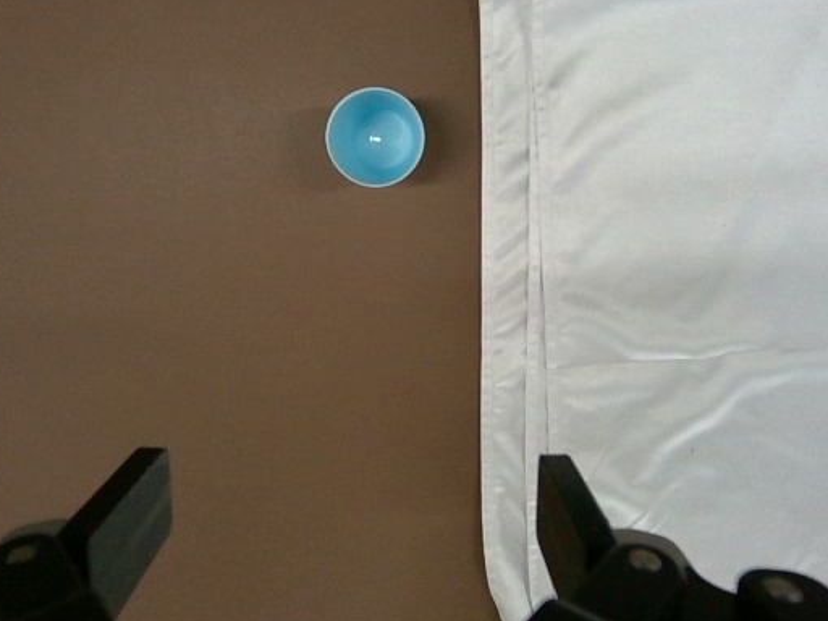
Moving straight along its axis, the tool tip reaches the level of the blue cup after 41 centimetres.
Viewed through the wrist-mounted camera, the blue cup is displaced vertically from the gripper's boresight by 13 centimetres up.
